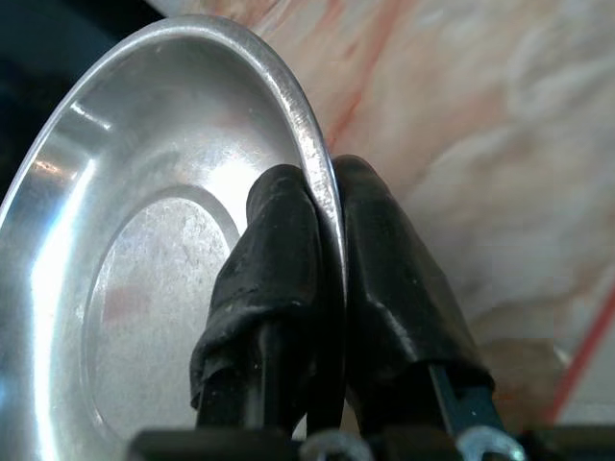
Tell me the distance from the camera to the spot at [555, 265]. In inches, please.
About 5.2 inches
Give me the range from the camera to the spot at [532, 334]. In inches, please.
About 5.0 inches
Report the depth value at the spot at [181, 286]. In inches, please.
About 5.2 inches
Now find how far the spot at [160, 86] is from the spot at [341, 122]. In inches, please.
About 4.9 inches
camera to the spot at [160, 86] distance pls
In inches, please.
About 5.8 inches
